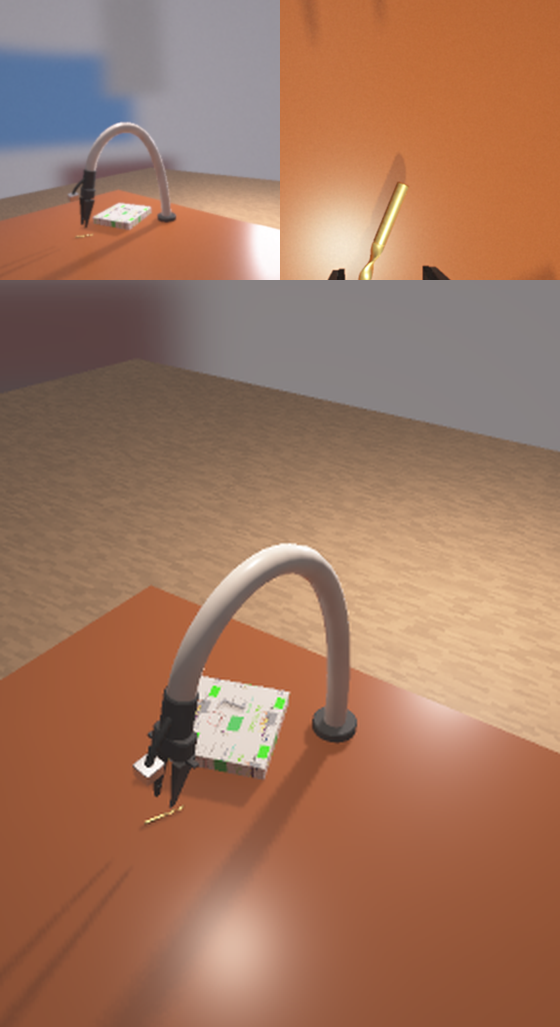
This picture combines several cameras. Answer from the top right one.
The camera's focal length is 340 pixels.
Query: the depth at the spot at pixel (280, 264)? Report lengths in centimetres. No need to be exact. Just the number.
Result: 15
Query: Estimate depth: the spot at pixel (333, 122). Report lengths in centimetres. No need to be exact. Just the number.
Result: 16
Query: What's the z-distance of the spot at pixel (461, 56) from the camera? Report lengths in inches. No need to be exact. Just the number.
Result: 7
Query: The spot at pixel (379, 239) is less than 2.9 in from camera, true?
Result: no
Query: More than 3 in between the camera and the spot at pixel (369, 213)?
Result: yes
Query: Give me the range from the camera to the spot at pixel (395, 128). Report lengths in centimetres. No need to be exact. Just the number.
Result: 17
